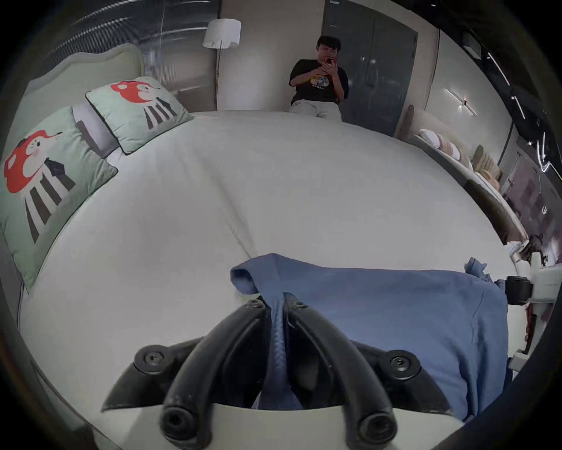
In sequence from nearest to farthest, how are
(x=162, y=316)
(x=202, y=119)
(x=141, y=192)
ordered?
(x=162, y=316)
(x=141, y=192)
(x=202, y=119)

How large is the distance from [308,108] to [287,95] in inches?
47.81

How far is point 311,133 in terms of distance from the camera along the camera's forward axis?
0.519m

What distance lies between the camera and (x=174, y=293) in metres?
0.136

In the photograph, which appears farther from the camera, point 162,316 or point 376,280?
point 376,280

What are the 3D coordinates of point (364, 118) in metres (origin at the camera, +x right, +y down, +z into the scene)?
(1.269, -1.620, 2.009)

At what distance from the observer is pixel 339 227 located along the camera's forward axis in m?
0.219

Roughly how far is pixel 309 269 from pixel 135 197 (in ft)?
1.048

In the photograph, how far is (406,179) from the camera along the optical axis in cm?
37.4

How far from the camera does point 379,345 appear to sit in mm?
115

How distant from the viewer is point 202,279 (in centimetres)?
15.1

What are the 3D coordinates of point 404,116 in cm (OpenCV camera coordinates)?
(195.9, -172.8, 180.9)

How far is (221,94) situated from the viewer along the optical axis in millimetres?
1755

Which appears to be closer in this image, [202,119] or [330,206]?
[330,206]

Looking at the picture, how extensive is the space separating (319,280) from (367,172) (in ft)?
1.024

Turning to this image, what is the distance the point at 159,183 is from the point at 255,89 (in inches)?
89.85

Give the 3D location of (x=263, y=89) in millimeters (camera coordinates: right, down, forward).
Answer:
(-235, -1805, 1746)

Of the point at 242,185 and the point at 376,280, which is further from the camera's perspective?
the point at 242,185

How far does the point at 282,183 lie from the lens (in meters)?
0.278

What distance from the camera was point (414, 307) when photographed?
0.137 m

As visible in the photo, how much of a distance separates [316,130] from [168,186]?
547 millimetres

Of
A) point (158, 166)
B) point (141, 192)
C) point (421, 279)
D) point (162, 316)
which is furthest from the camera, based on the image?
point (158, 166)

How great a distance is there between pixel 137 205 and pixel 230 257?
20.6cm
